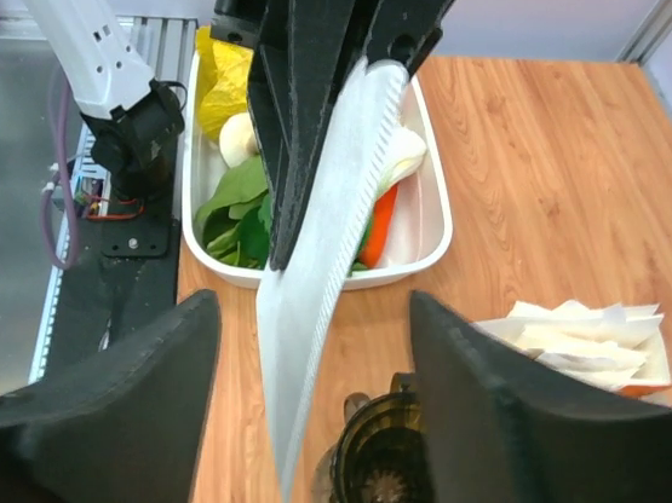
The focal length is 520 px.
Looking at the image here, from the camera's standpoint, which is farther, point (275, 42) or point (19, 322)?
point (19, 322)

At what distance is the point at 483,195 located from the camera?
671 millimetres

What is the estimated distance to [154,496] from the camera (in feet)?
0.290

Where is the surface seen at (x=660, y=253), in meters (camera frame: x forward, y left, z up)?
(0.661, -0.407, -0.002)

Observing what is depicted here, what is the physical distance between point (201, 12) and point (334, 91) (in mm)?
709

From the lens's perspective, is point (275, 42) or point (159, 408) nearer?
point (159, 408)

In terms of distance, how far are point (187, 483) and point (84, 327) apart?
459 mm

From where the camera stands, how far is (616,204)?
2.271 feet

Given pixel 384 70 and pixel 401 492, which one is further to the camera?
pixel 401 492

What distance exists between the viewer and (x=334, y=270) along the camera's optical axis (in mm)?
130

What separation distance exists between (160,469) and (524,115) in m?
0.768

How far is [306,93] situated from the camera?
0.154 meters

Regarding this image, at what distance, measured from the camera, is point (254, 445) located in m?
0.484

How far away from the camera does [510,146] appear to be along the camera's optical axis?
0.720m

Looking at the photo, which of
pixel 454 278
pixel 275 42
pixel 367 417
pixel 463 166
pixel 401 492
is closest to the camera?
pixel 275 42

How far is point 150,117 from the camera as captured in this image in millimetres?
492

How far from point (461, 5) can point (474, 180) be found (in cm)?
29.7

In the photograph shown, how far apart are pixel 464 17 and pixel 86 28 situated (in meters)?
0.583

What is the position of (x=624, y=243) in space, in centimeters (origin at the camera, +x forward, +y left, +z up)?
(66.1, -36.1, 1.0)

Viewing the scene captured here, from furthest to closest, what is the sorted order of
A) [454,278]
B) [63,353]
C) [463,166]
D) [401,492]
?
1. [463,166]
2. [454,278]
3. [63,353]
4. [401,492]

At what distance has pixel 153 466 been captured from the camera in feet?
0.289

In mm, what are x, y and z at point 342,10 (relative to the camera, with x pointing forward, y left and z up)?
(143, -2, 67)
